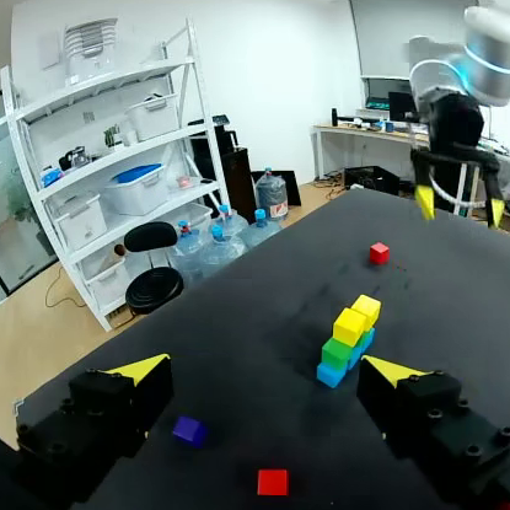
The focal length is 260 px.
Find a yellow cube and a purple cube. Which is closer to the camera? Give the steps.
Yellow cube: pixel (348, 327), depth ~ 28.4 cm
Purple cube: pixel (191, 430), depth ~ 25.5 cm
Comparison: 25.5 < 28.4
Closer to the camera: purple cube
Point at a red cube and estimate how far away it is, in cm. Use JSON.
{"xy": [272, 481], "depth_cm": 19.9}
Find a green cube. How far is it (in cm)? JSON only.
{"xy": [338, 352], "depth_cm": 29.1}
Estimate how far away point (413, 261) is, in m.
0.49
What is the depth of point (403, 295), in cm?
42.1
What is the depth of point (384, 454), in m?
0.22
